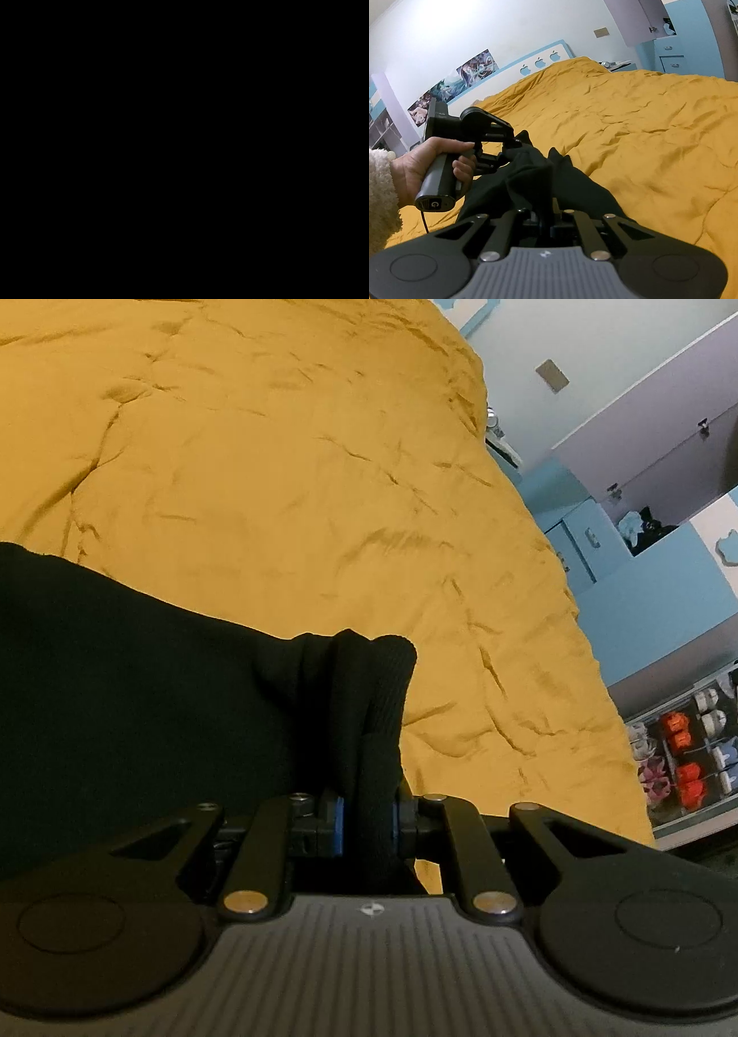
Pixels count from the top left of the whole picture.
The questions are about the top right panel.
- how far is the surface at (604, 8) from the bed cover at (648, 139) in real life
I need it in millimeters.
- 2085 mm
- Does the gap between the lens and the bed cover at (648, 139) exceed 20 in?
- no
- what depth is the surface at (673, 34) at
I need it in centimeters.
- 122.5 cm
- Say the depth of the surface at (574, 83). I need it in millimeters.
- 1311 mm
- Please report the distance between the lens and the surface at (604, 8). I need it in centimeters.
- 161.2 cm
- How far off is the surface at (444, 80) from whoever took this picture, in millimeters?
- 1755 mm
